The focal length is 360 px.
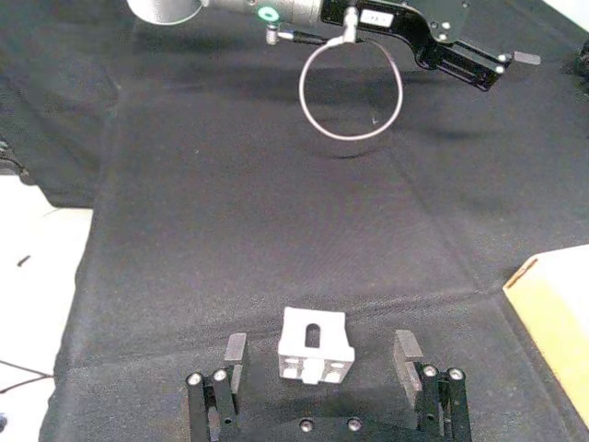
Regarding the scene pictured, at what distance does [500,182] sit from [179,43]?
37.0 centimetres

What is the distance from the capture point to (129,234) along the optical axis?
0.828 ft

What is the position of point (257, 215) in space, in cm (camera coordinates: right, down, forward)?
(-2.7, -0.5, 26.8)

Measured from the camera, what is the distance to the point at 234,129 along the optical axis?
0.327 metres

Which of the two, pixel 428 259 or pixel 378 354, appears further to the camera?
pixel 428 259

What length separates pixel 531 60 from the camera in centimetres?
23.4

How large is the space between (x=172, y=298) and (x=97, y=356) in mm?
50

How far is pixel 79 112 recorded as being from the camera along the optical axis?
85.8 cm

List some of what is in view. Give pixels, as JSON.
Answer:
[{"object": "angle iron", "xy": [315, 343]}]

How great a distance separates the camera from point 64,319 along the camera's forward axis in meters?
0.987

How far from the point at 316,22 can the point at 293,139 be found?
9.7 centimetres

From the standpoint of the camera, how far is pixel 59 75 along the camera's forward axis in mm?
777

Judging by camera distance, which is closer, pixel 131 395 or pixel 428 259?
pixel 131 395

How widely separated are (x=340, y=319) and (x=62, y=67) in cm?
85.1

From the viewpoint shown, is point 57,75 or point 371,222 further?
point 57,75

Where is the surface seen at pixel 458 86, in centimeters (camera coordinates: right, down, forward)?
(17.9, -14.7, 39.0)

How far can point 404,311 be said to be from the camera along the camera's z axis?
0.225 metres

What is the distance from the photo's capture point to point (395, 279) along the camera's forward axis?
0.239 metres
